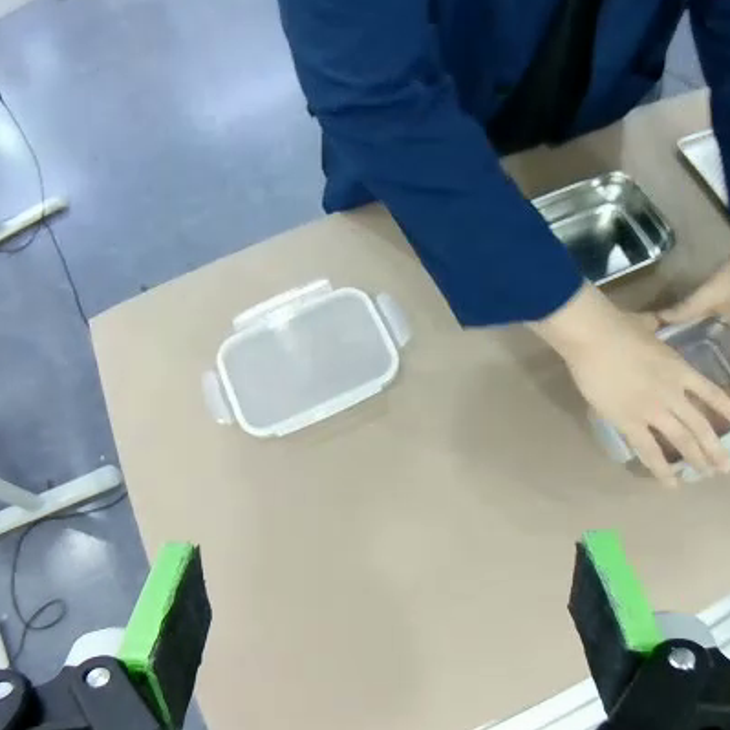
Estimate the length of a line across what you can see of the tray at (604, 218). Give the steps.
Physical size ≈ 12.1 cm
Edge pixels: (579, 184), (639, 267)
Apparent size = √((639 - 579)² + (267 - 184)²) = 102 px
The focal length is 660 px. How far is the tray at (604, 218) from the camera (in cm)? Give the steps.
Depth = focal length × physical size / apparent size = 660 × 12.1 / 102 = 78.3 cm
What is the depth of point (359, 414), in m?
0.699
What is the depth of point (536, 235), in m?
0.536
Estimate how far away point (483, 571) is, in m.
0.626
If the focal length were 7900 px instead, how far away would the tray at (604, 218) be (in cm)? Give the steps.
Depth = focal length × physical size / apparent size = 7900 × 12.1 / 102 = 937.2 cm
